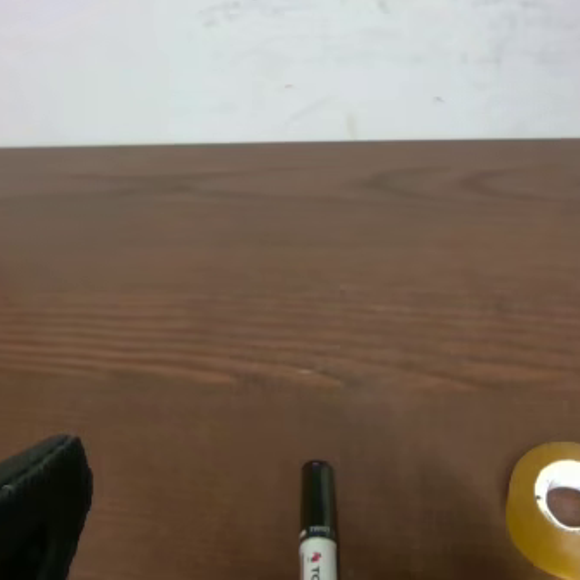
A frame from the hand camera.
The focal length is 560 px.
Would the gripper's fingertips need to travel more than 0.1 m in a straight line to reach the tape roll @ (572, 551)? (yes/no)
Yes.
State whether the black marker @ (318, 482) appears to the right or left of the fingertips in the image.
left
